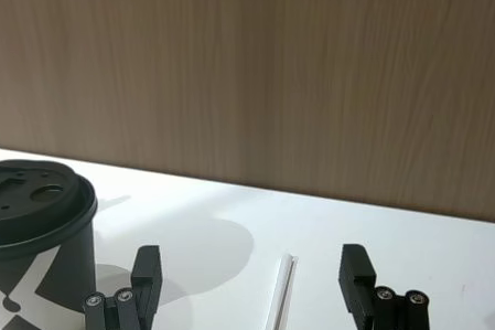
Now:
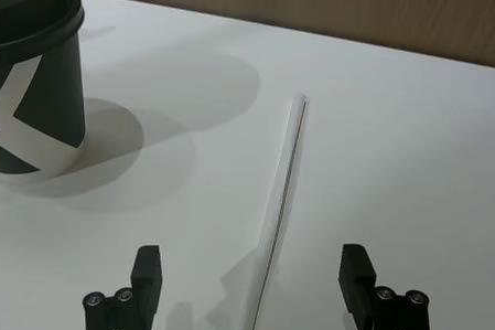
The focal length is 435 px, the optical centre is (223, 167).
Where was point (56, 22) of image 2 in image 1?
[74, 218]
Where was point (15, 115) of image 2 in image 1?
[36, 292]
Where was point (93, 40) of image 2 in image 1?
[106, 211]
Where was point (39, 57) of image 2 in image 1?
[58, 246]
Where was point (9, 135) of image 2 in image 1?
[30, 308]
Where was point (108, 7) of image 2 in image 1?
[125, 178]
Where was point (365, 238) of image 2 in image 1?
out of view
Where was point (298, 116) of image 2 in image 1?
[286, 275]
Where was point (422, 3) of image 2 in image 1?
[392, 168]
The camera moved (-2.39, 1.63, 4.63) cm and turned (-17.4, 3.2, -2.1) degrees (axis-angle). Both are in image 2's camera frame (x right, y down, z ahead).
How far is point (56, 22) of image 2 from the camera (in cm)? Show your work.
Match in image 1: (74, 218)
Lens distortion: small
Corrected for the turn = (74, 218) rotated by (17.4, -3.2, 2.1) degrees = (45, 78)
Shift in y = 78 - 22 = 56 px
Pixels from centre = 78 - 167 = -89 px
Depth = (focal length · move down - pixels from centre · move ahead) / shift = (435 · 1.63 - (-89) · 4.63) / 56 = (709.05 - (-412.07)) / 56 = 1121.12 / 56 = 20.0 cm
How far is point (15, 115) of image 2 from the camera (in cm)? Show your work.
Match in image 1: (36, 292)
Lens distortion: small
Corrected for the turn = (36, 292) rotated by (17.4, -3.2, 2.1) degrees = (12, 151)
Shift in y = 151 - 115 = 36 px
Pixels from centre = 151 - 167 = -16 px
Depth = (focal length · move down - pixels from centre · move ahead) / shift = (435 · 1.63 - (-16) · 4.63) / 36 = (709.05 - (-74.08)) / 36 = 783.13 / 36 = 21.8 cm
